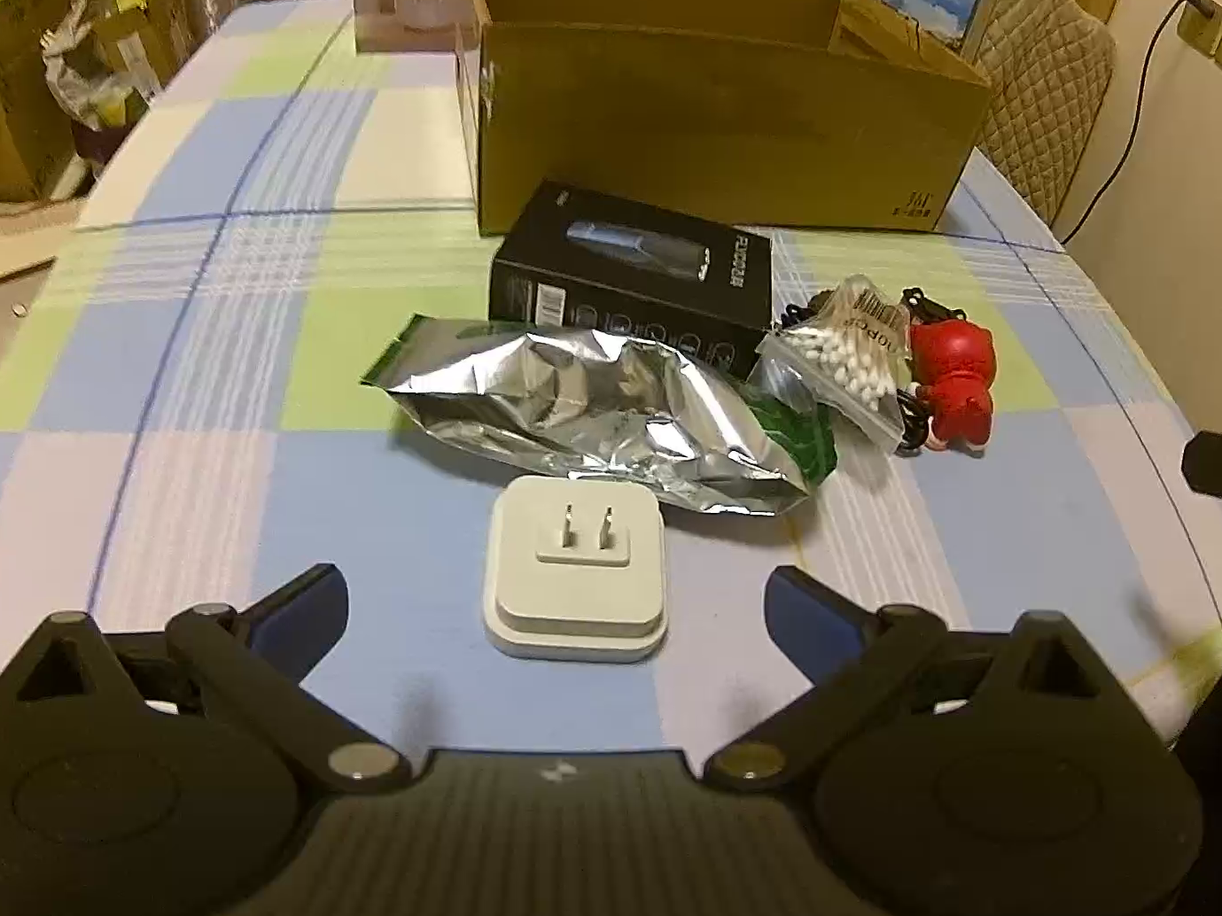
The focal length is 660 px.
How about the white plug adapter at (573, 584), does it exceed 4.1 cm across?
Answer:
yes
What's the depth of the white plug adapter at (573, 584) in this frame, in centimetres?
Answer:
Relative to the camera, the white plug adapter at (573, 584) sits at a depth of 21.2 cm.
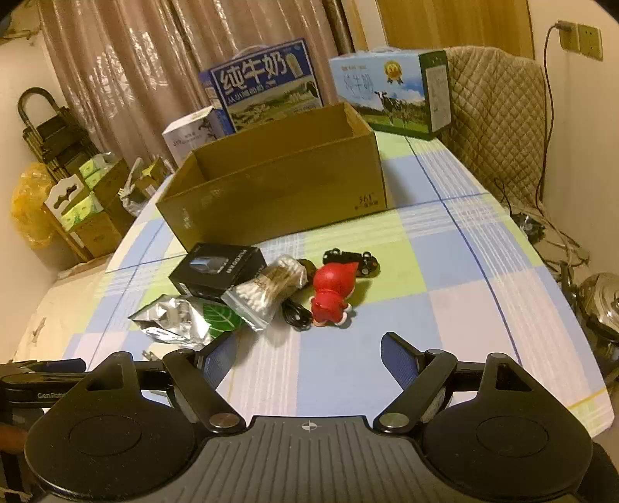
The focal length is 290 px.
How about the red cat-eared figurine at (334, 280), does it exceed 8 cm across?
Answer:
no
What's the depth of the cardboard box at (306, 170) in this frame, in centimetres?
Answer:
Relative to the camera, the cardboard box at (306, 170) sits at a depth of 37.4 cm.
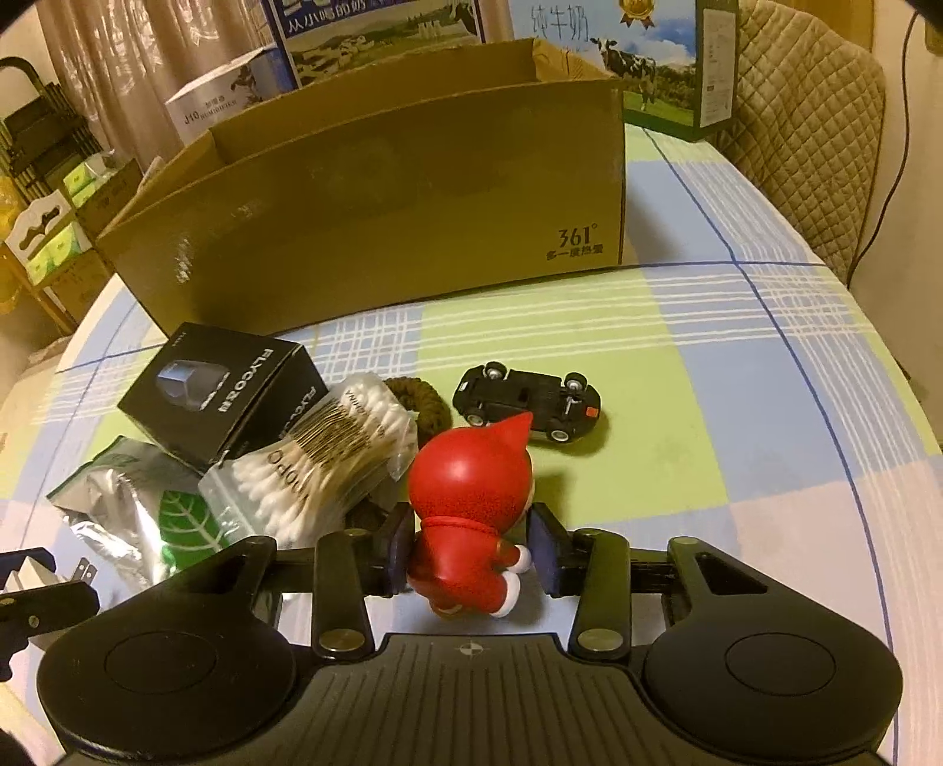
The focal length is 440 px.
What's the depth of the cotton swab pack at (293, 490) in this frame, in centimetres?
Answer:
Relative to the camera, the cotton swab pack at (293, 490) sits at a depth of 15.8 cm.
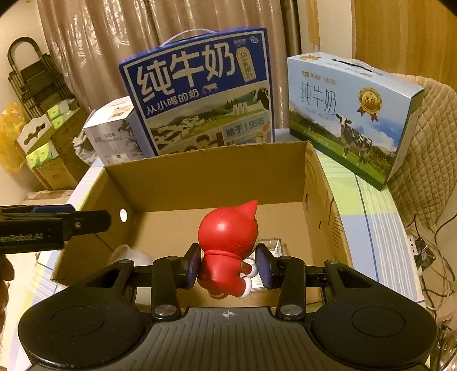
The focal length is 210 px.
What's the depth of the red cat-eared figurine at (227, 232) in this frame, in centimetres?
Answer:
Relative to the camera, the red cat-eared figurine at (227, 232) sits at a depth of 12.8 cm.
